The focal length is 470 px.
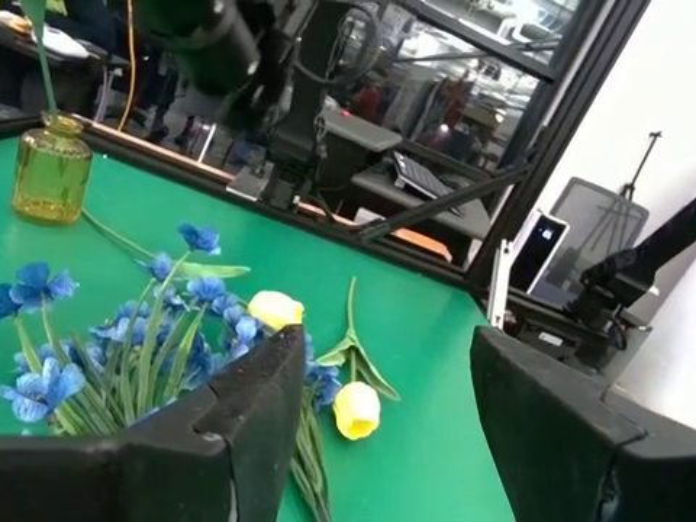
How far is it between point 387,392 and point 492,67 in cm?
358.2

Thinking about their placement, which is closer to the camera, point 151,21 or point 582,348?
point 151,21

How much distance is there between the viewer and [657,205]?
317.7 centimetres

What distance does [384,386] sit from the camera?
439 mm

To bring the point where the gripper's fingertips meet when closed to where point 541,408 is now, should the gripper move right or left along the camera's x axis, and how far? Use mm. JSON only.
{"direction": "right", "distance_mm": 22}

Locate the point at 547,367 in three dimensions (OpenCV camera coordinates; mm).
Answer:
(34, 18, 81)

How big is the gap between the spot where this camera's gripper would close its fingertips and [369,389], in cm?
27.8

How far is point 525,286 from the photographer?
86.13 inches

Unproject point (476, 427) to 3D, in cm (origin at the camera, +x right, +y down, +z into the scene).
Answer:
(12.7, 16.4, 46.3)

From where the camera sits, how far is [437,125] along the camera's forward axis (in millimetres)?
3621

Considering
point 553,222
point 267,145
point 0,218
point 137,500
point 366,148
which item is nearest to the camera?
point 137,500

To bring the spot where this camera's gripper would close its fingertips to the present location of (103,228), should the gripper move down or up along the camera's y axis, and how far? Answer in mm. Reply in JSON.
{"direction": "up", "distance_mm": 56}

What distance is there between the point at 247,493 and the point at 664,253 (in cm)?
89.7

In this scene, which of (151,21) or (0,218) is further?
(0,218)

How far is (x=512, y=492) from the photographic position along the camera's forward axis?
0.270ft

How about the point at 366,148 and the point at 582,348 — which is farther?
the point at 366,148

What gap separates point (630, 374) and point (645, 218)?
3.770ft

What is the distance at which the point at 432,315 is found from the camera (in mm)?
674

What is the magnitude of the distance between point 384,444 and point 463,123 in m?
3.530

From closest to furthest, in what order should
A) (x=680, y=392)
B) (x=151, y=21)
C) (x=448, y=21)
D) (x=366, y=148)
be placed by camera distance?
(x=151, y=21) → (x=366, y=148) → (x=680, y=392) → (x=448, y=21)

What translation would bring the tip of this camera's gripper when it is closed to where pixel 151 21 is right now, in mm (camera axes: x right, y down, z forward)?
(-128, -167, 175)

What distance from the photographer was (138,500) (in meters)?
0.037

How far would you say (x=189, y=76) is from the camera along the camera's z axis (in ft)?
1.107

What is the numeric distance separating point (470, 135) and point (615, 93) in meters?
0.983

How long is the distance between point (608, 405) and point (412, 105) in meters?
3.752

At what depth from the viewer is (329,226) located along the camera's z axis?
0.797 m

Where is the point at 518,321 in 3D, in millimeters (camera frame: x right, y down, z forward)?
(312, 110, 863)
